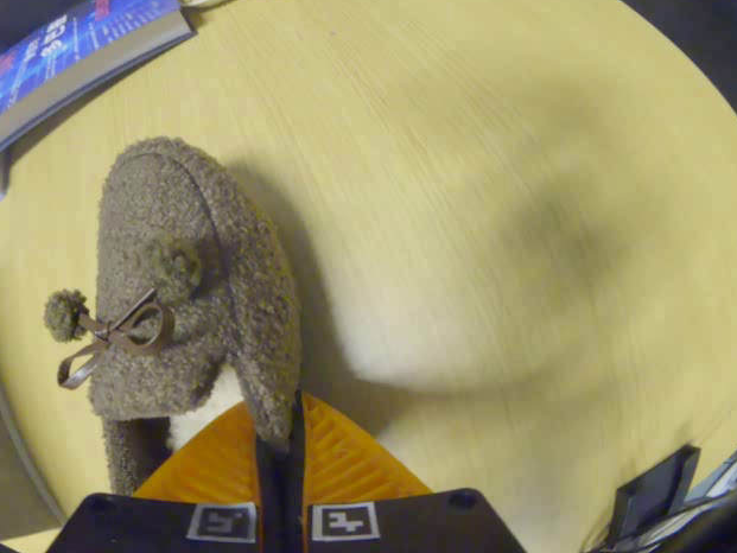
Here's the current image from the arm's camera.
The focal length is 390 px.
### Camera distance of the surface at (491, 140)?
Around 0.193 meters.

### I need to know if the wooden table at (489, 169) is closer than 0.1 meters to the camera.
No.

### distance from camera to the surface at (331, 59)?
Around 0.221 meters.

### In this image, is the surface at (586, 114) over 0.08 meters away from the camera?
Yes.

